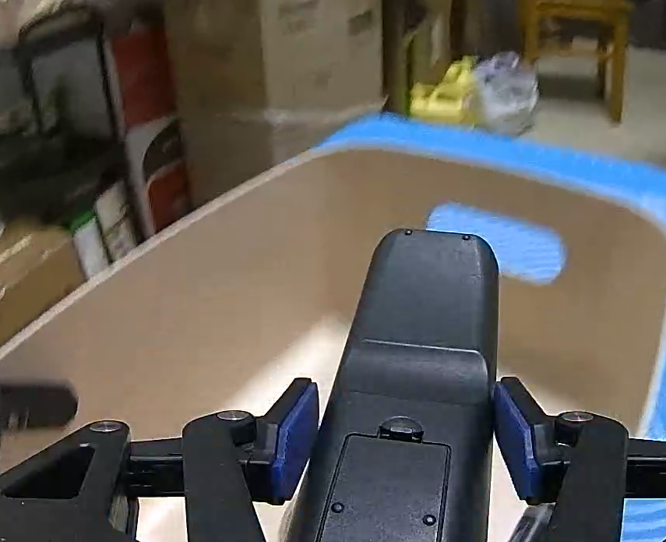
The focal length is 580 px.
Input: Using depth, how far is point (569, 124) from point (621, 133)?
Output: 0.182 m.
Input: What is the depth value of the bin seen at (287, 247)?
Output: 0.313 m.
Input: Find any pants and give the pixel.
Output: No pants in view.
